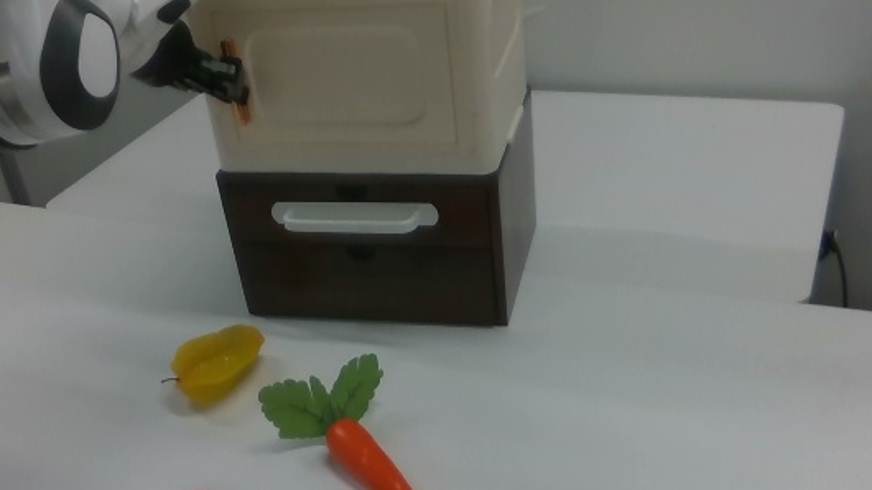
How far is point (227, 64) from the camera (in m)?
1.031
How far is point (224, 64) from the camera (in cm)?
103.2
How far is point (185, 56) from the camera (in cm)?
100.5
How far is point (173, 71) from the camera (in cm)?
100.5
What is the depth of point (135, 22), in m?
0.927
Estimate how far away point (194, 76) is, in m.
1.049
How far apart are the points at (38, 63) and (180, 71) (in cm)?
20.5
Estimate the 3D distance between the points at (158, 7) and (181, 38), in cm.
7.1
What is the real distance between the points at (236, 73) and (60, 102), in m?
0.249
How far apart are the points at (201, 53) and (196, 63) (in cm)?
1.2
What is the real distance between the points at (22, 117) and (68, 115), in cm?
4.1
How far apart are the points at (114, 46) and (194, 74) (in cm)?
17.7
